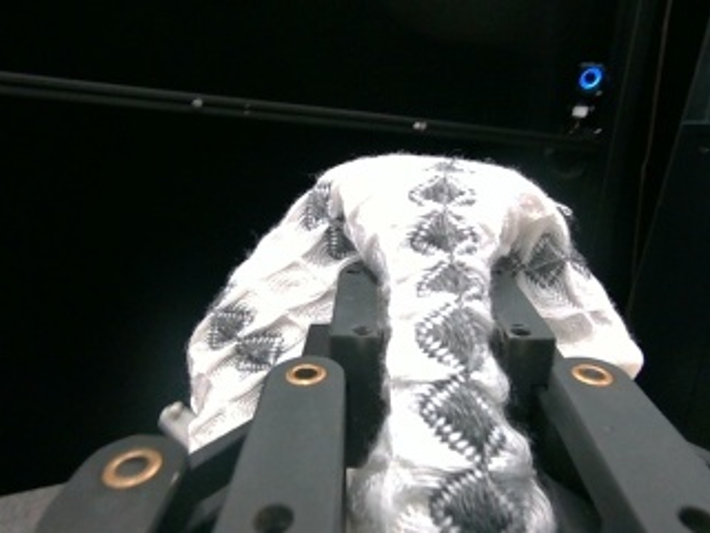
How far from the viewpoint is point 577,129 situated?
150.9cm

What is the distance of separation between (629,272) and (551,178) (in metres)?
0.416

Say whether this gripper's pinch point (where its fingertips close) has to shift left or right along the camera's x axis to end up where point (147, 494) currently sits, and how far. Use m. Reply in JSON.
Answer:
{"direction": "left", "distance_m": 0.037}

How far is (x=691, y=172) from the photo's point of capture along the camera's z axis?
1.458 m

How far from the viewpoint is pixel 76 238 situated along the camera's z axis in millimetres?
1068

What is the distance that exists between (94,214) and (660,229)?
1.625 meters

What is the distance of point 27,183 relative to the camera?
100.3 centimetres

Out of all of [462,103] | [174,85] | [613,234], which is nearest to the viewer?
[174,85]

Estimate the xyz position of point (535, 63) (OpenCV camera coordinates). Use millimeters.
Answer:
(531, -596, 1385)

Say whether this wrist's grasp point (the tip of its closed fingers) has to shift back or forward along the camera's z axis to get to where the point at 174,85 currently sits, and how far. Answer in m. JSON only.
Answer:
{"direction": "forward", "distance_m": 0.933}

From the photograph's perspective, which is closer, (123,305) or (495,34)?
(123,305)

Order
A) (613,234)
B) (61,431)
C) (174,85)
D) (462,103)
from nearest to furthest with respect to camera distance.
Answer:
(174,85) → (61,431) → (462,103) → (613,234)

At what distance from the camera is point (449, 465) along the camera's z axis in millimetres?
62

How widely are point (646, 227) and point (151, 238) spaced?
1.489m

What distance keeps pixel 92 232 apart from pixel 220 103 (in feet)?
1.305

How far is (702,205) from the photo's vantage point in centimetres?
144.2

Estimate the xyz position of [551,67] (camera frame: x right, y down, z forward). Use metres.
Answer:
(0.589, -0.595, 1.411)

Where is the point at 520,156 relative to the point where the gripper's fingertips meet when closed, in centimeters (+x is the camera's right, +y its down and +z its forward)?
(50.0, -34.7, 136.0)

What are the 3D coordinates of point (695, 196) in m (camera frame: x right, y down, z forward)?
(1.066, -0.219, 1.451)

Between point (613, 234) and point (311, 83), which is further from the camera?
point (613, 234)

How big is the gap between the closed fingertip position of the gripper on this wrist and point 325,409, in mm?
53

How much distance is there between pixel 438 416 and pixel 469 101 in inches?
54.82

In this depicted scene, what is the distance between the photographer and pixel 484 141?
1377 mm

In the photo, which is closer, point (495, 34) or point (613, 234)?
point (495, 34)

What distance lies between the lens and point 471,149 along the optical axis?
4.519 feet

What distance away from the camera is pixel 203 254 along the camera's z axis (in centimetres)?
118.2

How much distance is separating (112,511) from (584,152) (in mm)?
1701
